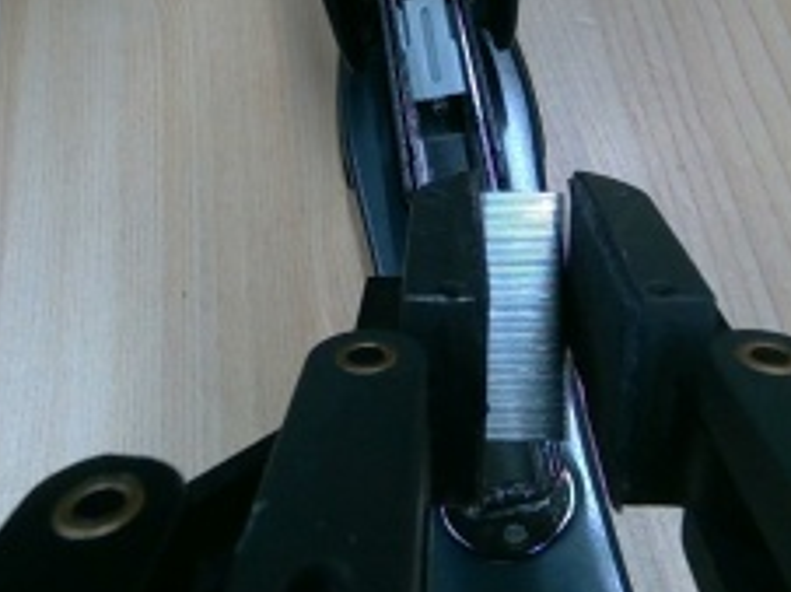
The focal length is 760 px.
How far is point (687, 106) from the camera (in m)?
0.215
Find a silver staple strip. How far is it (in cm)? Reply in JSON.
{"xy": [519, 215], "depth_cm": 10.2}
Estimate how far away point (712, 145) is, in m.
0.209
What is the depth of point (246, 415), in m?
0.182
